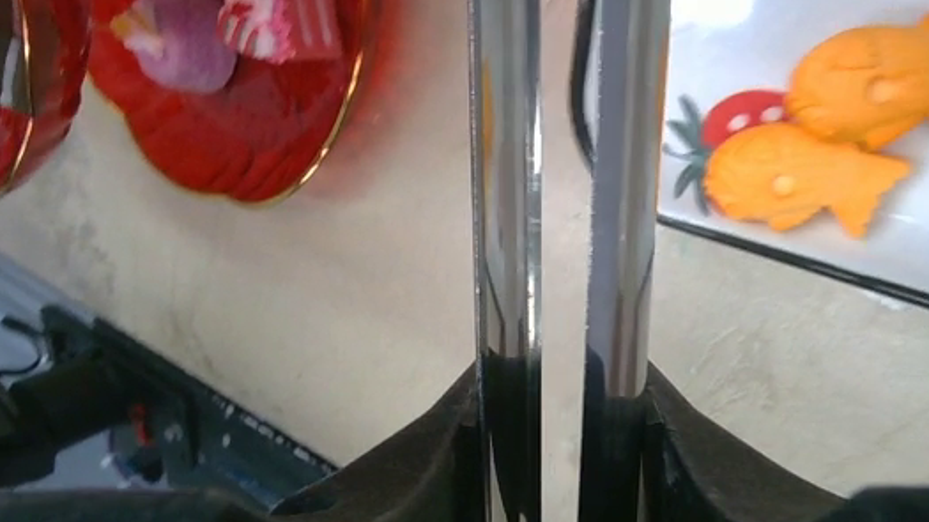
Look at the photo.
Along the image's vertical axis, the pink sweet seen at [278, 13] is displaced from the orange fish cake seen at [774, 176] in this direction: up.
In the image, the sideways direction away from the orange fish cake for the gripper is left.
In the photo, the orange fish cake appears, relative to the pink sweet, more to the right.
